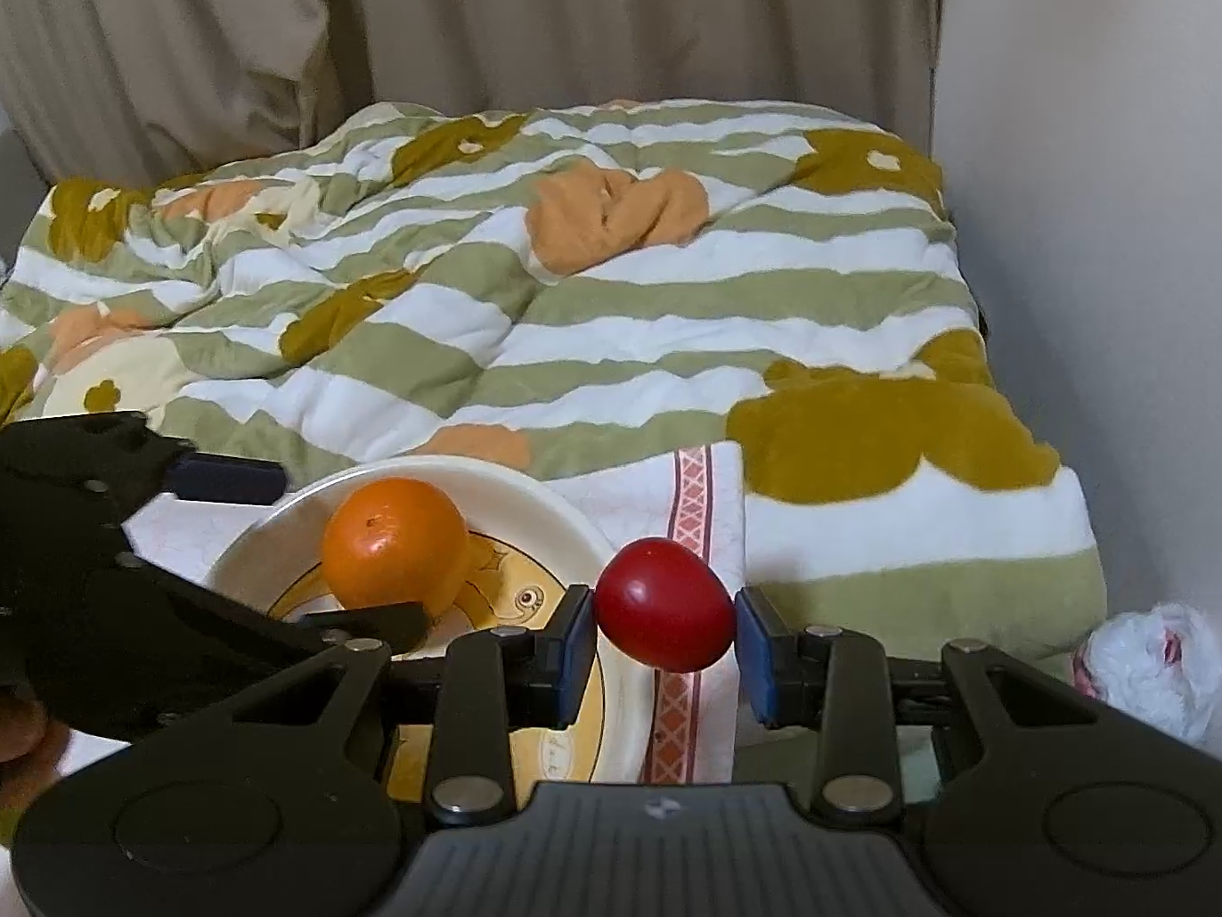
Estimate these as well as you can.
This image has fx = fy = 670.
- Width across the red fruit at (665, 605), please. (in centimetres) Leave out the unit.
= 3
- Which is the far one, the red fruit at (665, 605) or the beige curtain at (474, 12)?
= beige curtain
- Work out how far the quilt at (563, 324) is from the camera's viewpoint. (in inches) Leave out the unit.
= 27
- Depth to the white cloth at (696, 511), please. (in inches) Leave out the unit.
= 11
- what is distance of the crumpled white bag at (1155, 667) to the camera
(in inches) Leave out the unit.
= 17
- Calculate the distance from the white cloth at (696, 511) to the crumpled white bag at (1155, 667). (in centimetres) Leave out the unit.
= 47
